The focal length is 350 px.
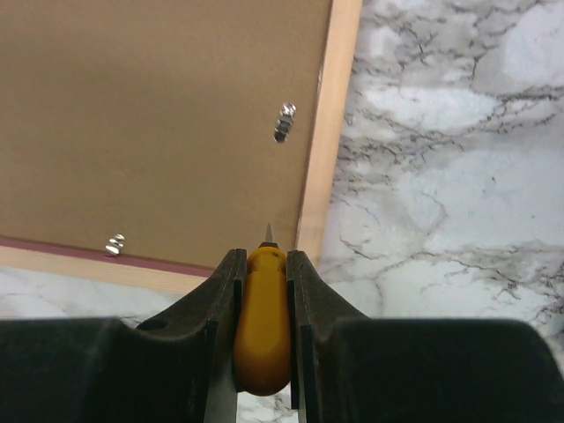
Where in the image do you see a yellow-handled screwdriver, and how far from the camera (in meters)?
(262, 317), 0.097 meters

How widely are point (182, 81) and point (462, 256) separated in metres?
0.209

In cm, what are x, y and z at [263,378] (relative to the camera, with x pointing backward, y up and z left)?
(-8.5, -4.1, 0.5)

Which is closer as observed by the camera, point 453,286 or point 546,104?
point 546,104

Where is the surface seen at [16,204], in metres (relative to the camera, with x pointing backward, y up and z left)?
(-0.231, 0.006, 0.181)

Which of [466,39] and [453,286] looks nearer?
[466,39]

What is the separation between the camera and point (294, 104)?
0.202 metres

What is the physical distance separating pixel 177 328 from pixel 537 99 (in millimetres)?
231

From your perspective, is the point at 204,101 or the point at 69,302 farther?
the point at 69,302

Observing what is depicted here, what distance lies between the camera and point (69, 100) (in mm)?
209

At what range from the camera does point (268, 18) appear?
7.46 inches

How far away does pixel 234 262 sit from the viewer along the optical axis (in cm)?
12.4

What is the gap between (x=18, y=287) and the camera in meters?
0.262

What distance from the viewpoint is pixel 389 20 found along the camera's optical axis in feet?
0.635

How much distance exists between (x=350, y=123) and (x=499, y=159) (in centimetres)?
9.4

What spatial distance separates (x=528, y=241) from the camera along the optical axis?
0.223 meters

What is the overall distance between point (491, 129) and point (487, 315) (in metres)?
0.128

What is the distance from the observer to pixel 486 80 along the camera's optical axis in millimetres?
199
